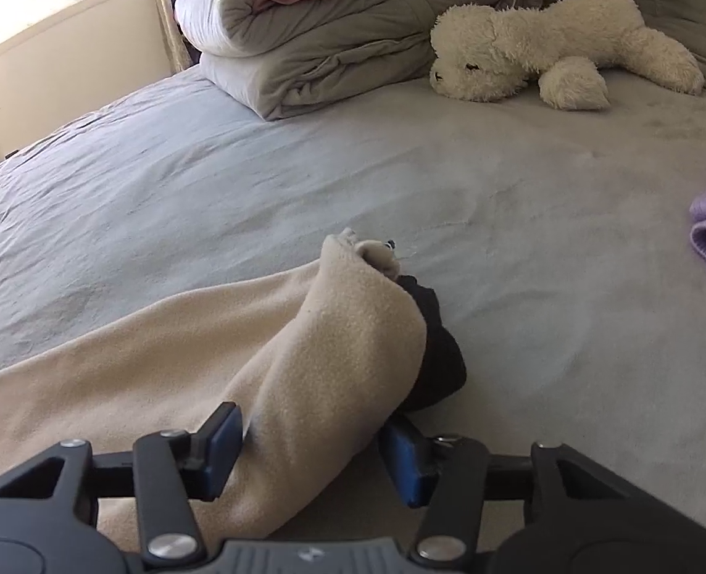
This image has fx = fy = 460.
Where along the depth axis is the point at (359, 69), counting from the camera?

around 54.4 centimeters

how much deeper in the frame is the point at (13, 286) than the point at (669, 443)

around 21.7 centimeters

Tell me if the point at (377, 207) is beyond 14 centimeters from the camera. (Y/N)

Y

